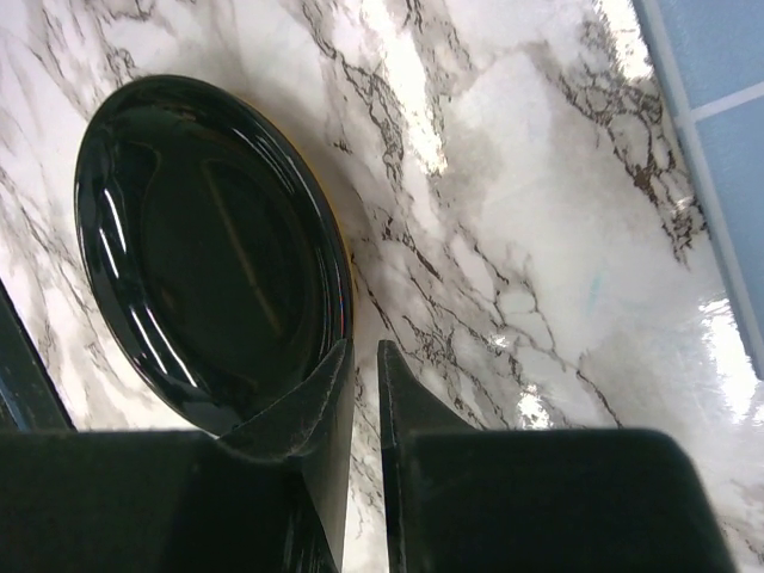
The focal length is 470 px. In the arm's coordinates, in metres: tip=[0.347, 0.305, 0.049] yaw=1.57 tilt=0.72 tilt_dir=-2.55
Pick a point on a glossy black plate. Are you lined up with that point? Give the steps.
Glossy black plate: pixel (216, 257)
Where the gripper would land if it went straight down: (406, 318)
Gap right in the image ≈ -0.079 m
Gap up in the image ≈ 0.020 m
Image right, in the arm's axes = (cos(yaw), sin(yaw)) = (cos(1.57), sin(1.57)) = (0.001, 1.000)
Image up, in the arm's axes = (-sin(yaw), cos(yaw)) = (-1.000, 0.001)
Move = gap right × image right + gap up × image up = -0.079 × (0.001, 1.000) + 0.020 × (-1.000, 0.001) = (-0.020, -0.079) m
Goal = tip + move = (0.347, 0.305) + (-0.020, -0.079) = (0.327, 0.226) m
Length of the move = √((-0.020)² + (-0.079)²) = 0.081 m
Lined up (within 0.02 m)? 0.081 ≥ 0.02, so no
